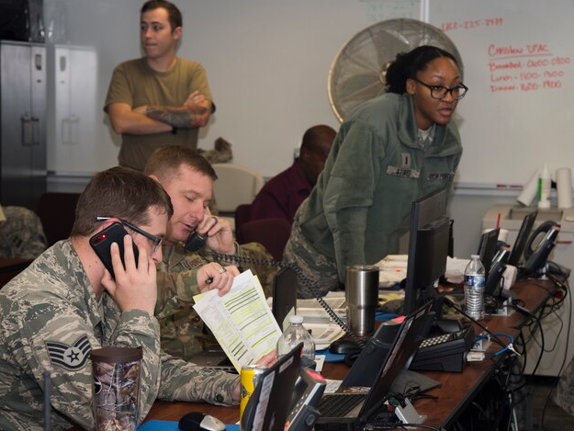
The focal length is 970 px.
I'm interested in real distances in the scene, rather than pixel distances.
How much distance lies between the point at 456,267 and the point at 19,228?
2302 mm

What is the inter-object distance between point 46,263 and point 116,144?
4.48 m

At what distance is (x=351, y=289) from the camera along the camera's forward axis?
2.92 metres

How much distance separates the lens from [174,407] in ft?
7.25

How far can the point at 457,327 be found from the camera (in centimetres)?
286

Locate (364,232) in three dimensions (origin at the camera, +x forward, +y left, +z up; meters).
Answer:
(3.66, -0.29, -0.06)

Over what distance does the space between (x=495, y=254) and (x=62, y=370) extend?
223 centimetres

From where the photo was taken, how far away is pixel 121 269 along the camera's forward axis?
2041 millimetres

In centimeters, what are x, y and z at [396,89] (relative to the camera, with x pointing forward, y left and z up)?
(390, -44, 50)

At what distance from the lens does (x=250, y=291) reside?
7.72ft

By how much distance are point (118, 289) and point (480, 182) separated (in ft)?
13.6

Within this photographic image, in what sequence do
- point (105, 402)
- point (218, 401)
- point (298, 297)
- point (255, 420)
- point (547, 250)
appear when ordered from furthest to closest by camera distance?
point (547, 250) → point (298, 297) → point (218, 401) → point (105, 402) → point (255, 420)

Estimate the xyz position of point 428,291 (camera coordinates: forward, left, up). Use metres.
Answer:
(2.91, -0.42, -0.23)

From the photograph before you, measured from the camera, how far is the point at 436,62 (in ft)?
12.3

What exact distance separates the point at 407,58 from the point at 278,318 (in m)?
1.68

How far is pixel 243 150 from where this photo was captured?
6267 millimetres

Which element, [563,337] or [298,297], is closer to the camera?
[298,297]

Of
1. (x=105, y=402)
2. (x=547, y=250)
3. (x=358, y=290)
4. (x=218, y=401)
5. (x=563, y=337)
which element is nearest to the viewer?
(x=105, y=402)

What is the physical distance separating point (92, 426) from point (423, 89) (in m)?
2.22

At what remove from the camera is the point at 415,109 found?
150 inches

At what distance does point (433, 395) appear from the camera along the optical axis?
7.71 ft

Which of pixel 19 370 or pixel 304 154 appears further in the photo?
pixel 304 154

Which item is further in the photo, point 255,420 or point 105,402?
point 105,402
